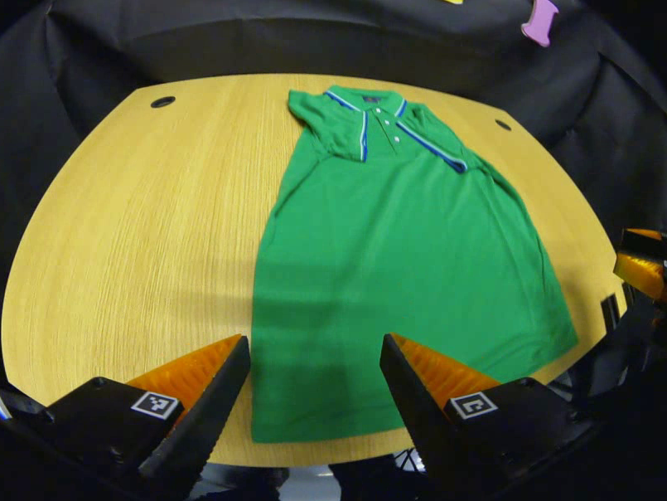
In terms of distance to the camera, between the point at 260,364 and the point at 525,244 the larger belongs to the point at 525,244.
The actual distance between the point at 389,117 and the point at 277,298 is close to 37.3 centimeters.
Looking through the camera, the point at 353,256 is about 24.1 centimeters away.
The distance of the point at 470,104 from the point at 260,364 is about 78.0 centimeters.
